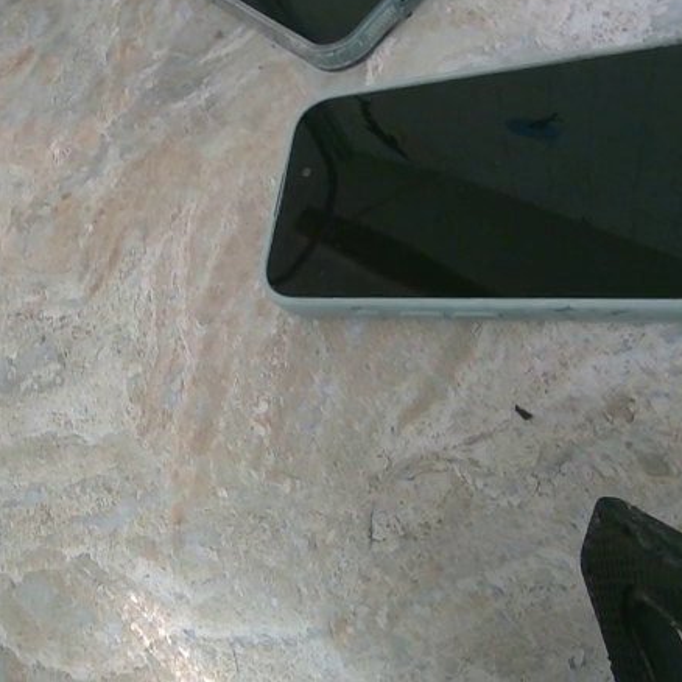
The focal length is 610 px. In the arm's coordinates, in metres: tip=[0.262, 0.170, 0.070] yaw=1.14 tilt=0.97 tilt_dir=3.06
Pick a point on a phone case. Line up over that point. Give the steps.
Phone case: at (335, 56)
Where the gripper would land: (406, 554)
Error right in the image ≈ -0.007 m
Error up in the image ≈ 0.157 m
Image right, in the arm's axes = (cos(yaw), sin(yaw)) = (cos(1.14), sin(1.14)) = (0.418, 0.909)
Image up, in the arm's axes = (-sin(yaw), cos(yaw)) = (-0.909, 0.418)
Move = error right · image right + error up · image up = -0.007 · (0.418, 0.909) + 0.157 · (-0.909, 0.418) = (-0.146, 0.059) m
New position = tip + move = (0.262, 0.170) + (-0.146, 0.059) = (0.116, 0.229) m
Distance to move = √((-0.146)² + 0.059²) = 0.157 m
Lined up to begin with (within 0.02 m)? 0.157 ≥ 0.02, so no
